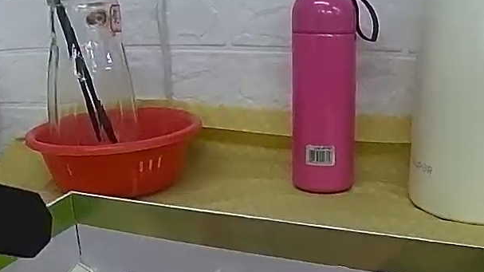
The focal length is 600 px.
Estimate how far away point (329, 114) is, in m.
0.567
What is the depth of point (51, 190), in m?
0.605
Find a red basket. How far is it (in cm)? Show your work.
Position in the image: (147, 164)
Endpoints: (48, 167), (188, 143)
Apparent span = sqrt((188 - 48)**2 + (167 - 143)**2) = 142 px
Real span ~ 14.2 cm
Depth = focal length * real span / apparent span = 600 * 14.2 / 142 = 60.0 cm
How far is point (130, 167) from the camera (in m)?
0.556
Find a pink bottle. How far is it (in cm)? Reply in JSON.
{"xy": [324, 28], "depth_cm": 54.3}
